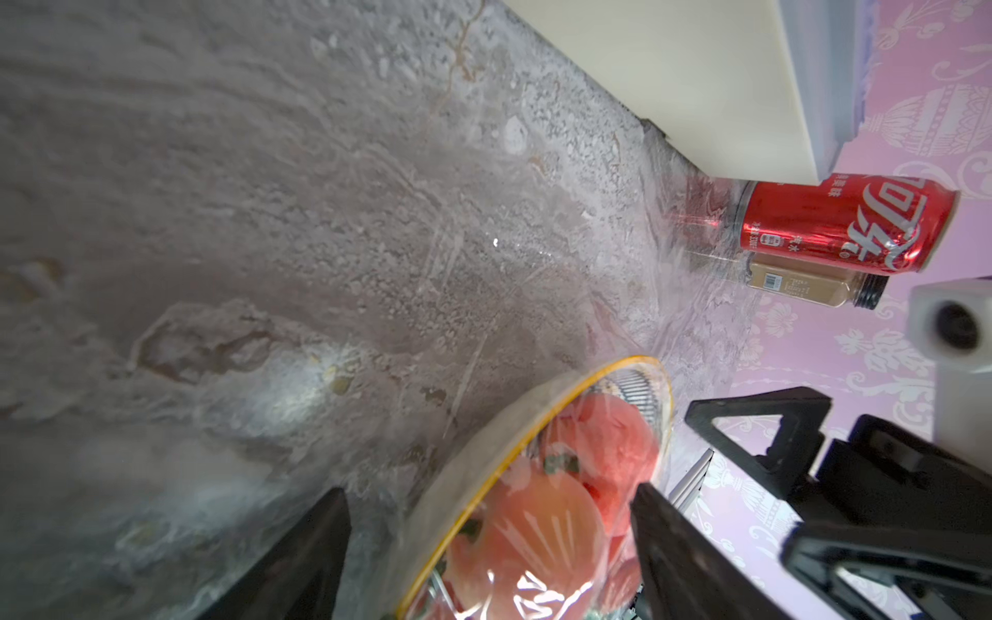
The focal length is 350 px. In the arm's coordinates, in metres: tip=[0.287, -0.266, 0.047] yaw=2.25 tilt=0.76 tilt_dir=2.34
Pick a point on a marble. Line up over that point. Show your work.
Marble: at (339, 216)
Going straight down, the gripper lands at: (423, 432)
Offset right in the picture ~ -0.016 m
Offset up in the picture ~ 0.069 m
Picture right, in the arm's axes = (cos(yaw), sin(yaw)) = (cos(2.25), sin(2.25)) = (-0.628, 0.778)
Picture up, in the arm's axes = (-sin(yaw), cos(yaw)) = (-0.778, -0.628)
Move = offset right * picture right + offset up * picture up = -0.016 * (-0.628, 0.778) + 0.069 * (-0.778, -0.628) = (-0.044, -0.056) m
Goal = tip + move = (0.287, -0.266) + (-0.044, -0.056) = (0.243, -0.322) m
Distance to move = sqrt((-0.044)**2 + (-0.056)**2) = 0.071 m
Already lined up (within 0.02 m)? 0.071 >= 0.02, so no
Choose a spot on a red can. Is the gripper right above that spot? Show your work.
Red can: at (863, 222)
Going straight down, the gripper lands at: (423, 432)
Offset right in the picture ~ 0.311 m
Offset up in the picture ~ 0.035 m
Picture right, in the arm's axes = (cos(yaw), sin(yaw)) = (cos(2.25), sin(2.25)) = (-0.628, 0.778)
Picture up, in the arm's axes = (-sin(yaw), cos(yaw)) = (-0.778, -0.628)
Move = offset right * picture right + offset up * picture up = 0.311 * (-0.628, 0.778) + 0.035 * (-0.778, -0.628) = (-0.223, 0.220) m
Goal = tip + move = (0.287, -0.266) + (-0.223, 0.220) = (0.064, -0.046) m
Distance to move = sqrt((-0.223)**2 + 0.220**2) = 0.313 m
Lined up (within 0.02 m)? 0.313 >= 0.02, so no
